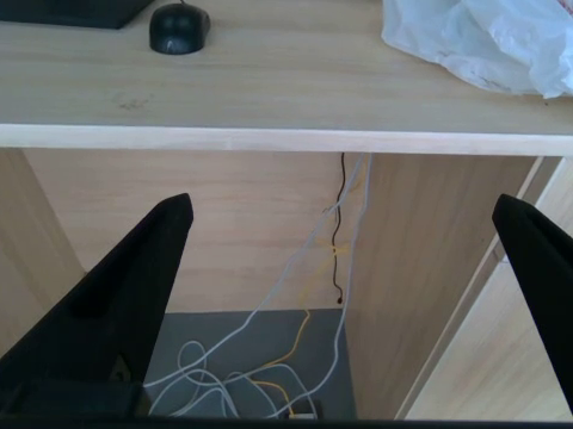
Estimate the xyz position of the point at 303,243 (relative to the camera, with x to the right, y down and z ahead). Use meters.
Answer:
(0.047, 0.078, 1.043)

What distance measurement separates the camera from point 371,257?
34.26 inches

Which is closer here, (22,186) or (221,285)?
(22,186)

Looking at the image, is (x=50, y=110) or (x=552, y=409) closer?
(x=50, y=110)

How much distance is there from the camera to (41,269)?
0.902 m

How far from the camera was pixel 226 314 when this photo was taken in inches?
48.39

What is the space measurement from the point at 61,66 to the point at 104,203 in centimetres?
62.2

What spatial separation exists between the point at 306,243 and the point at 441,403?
513 millimetres

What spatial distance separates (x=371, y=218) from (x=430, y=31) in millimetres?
537

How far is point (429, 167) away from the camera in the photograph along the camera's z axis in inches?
22.11

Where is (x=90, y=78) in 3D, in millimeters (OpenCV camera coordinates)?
(-160, -112, 340)

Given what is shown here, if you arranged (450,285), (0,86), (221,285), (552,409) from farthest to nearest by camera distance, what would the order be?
(221,285) > (552,409) > (450,285) > (0,86)

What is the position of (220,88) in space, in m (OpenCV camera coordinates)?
(-0.053, -0.103, 0.330)

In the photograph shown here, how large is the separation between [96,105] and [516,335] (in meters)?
0.530

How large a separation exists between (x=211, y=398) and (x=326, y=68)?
0.967m

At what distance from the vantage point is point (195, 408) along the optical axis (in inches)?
41.55

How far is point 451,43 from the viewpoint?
34.9cm

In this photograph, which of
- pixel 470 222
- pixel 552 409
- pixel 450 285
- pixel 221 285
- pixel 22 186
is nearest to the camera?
pixel 470 222

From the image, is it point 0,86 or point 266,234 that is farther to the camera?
point 266,234

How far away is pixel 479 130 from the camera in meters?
0.285

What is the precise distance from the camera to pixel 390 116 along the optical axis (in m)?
0.299

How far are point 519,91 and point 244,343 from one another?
1026 mm

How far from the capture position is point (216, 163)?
86.6 cm
